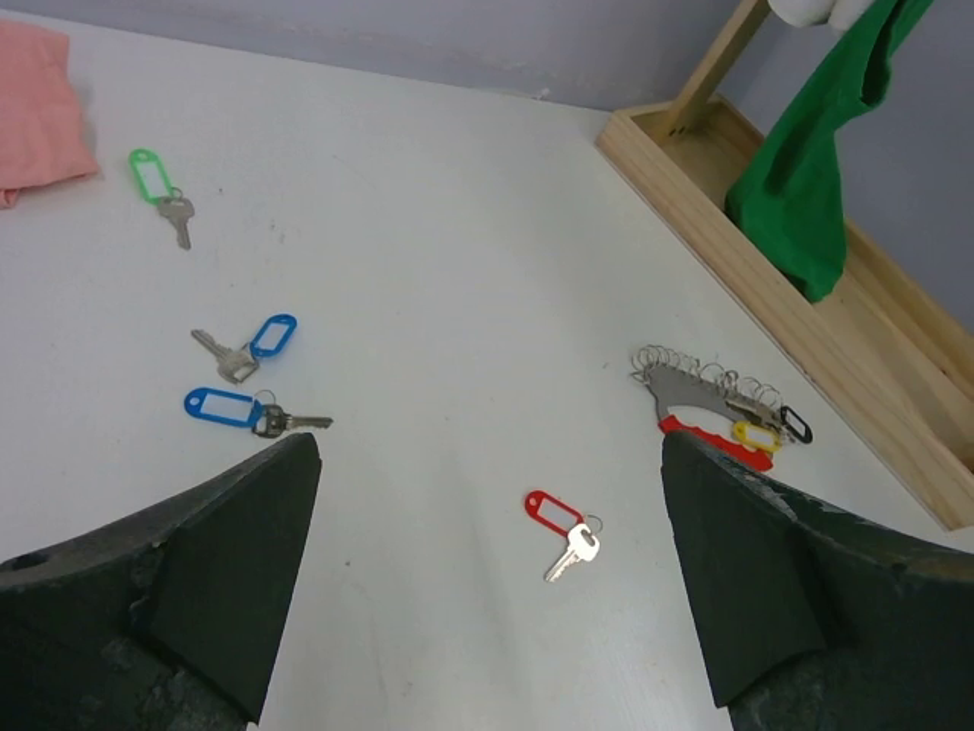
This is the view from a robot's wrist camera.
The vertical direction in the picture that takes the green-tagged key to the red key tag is down.
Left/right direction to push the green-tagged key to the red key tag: right.
